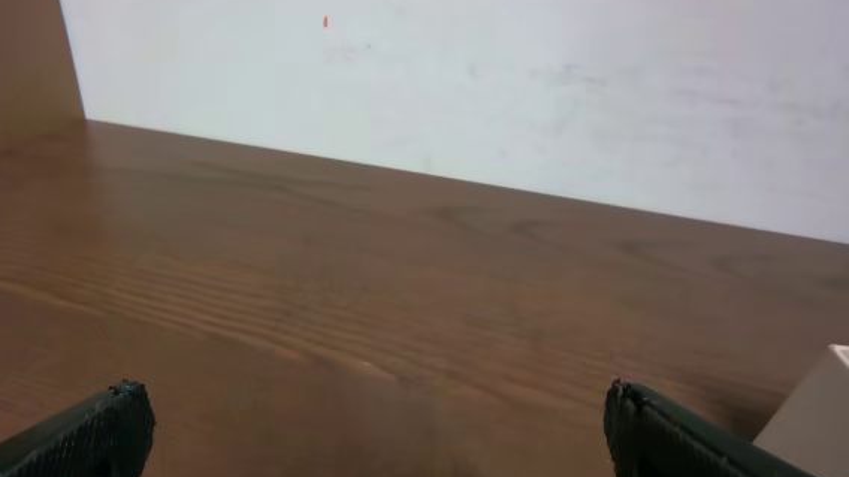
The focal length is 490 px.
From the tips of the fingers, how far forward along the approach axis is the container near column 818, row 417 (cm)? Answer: 10.0 centimetres.
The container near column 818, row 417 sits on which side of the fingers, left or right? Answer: Right.
